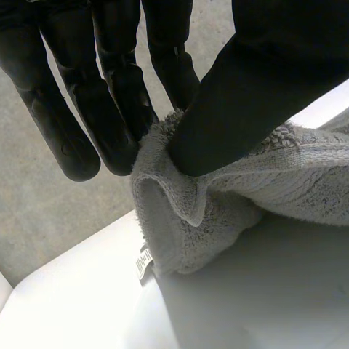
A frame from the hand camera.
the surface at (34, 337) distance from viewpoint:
36.5 centimeters.
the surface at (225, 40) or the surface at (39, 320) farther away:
The surface at (225, 40).
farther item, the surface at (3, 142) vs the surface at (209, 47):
The surface at (209, 47).
